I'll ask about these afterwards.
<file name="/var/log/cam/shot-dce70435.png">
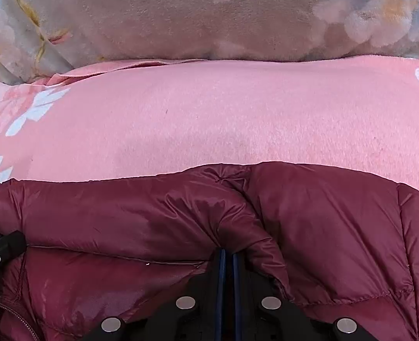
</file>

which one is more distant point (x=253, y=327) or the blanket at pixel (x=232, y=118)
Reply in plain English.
I'd go with the blanket at pixel (x=232, y=118).
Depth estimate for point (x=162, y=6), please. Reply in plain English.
It's 22.3 cm away.
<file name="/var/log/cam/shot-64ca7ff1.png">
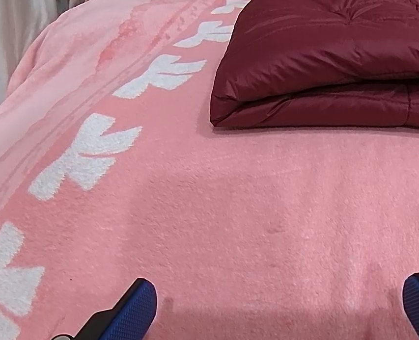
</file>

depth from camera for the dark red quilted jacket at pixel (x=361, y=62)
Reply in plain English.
Looks like 17.7 cm.
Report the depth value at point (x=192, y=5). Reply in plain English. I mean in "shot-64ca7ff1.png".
Maybe 54.7 cm.
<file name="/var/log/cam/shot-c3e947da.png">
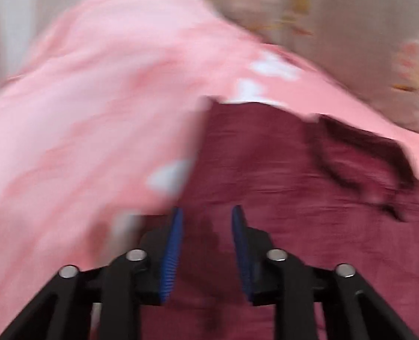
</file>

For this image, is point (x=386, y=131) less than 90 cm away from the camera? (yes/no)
yes
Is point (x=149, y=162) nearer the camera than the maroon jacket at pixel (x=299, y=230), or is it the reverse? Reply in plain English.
The maroon jacket at pixel (x=299, y=230), I think.
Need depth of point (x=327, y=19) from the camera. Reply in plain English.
It's roughly 34.2 cm from the lens.
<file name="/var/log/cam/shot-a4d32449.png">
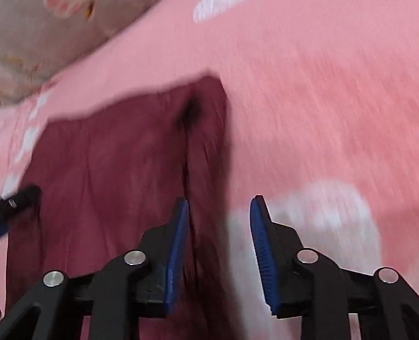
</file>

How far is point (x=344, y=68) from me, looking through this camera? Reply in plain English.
The camera is 19.0 cm from point (x=344, y=68).
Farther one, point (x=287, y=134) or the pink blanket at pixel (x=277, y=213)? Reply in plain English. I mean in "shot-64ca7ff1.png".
Point (x=287, y=134), by depth.
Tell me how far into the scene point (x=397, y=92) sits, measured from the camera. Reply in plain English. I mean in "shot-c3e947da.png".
It's about 36.8 cm away.
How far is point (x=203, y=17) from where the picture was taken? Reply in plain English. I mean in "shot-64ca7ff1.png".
51.7 cm or so.
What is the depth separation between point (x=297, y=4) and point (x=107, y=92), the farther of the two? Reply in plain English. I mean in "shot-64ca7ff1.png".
By about 12.1 cm.
